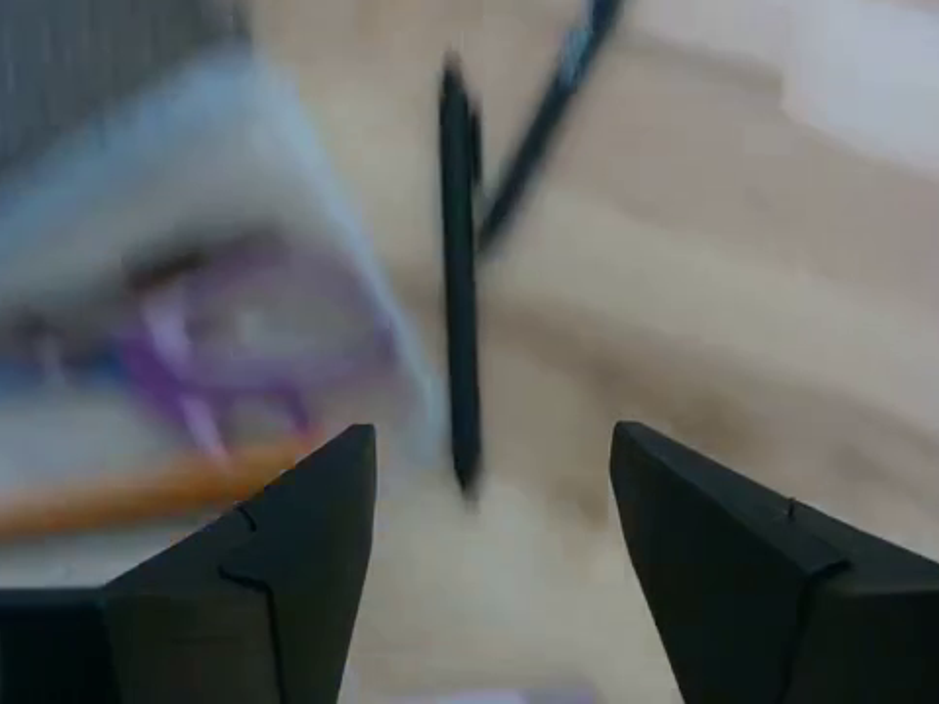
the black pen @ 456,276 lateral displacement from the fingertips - left: 9 mm
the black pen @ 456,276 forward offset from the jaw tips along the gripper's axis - 114 mm
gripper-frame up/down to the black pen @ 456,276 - up: 5 mm
